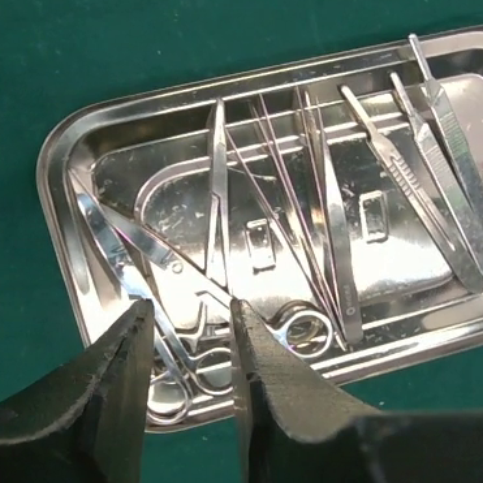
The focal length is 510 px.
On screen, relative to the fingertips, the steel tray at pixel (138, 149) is higher.
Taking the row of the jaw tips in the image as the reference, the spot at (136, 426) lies below it.
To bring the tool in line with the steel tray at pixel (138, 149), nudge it left.
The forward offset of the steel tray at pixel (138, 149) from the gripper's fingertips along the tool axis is 10.1 cm.
